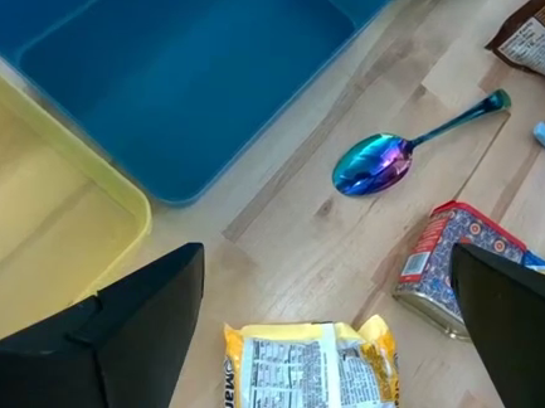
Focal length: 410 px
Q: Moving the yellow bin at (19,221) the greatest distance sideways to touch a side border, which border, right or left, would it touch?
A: Right.
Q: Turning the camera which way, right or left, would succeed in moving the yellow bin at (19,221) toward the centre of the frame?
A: Left.
